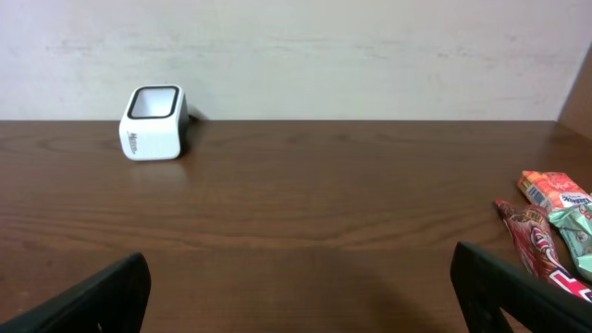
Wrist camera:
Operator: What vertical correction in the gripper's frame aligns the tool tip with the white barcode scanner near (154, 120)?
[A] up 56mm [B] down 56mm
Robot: B
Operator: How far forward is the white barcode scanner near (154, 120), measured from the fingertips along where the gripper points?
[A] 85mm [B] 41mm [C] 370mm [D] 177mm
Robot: C
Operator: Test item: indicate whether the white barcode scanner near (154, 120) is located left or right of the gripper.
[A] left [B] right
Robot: A
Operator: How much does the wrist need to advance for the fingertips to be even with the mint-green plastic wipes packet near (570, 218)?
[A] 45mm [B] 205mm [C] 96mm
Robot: B
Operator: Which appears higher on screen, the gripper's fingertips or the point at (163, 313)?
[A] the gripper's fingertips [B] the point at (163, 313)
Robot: A
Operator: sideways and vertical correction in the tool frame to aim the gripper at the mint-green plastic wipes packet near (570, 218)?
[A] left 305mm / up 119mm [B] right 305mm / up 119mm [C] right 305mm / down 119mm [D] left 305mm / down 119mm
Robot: C
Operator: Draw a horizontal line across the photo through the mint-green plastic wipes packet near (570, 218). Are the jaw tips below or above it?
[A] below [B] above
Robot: A
